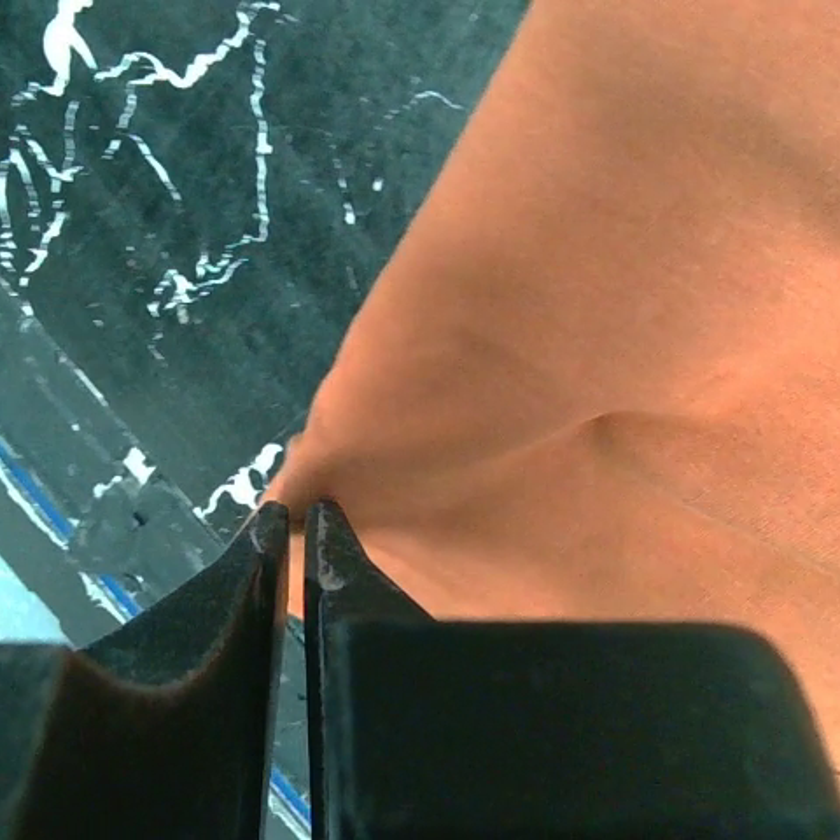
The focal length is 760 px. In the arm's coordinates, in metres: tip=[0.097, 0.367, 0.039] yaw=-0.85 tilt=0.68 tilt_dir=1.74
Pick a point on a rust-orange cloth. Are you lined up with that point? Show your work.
Rust-orange cloth: pixel (695, 403)
Spot straight below the gripper: (358, 461)
Gap right in the image ~ 0.062 m
Gap up in the image ~ 0.034 m
Image right, in the arm's axes = (cos(yaw), sin(yaw)) = (cos(-0.85), sin(-0.85)) = (0.660, -0.751)
Image up, in the arm's axes = (-sin(yaw), cos(yaw)) = (0.751, 0.660)
Move = gap right * image right + gap up * image up = 0.062 * (0.660, -0.751) + 0.034 * (0.751, 0.660) = (0.066, -0.024) m
Goal = tip + move = (0.097, 0.367) + (0.066, -0.024) = (0.163, 0.343) m
Length of the move = sqrt(0.066**2 + (-0.024)**2) = 0.070 m
Lined up (within 0.02 m)? 0.070 >= 0.02, so no
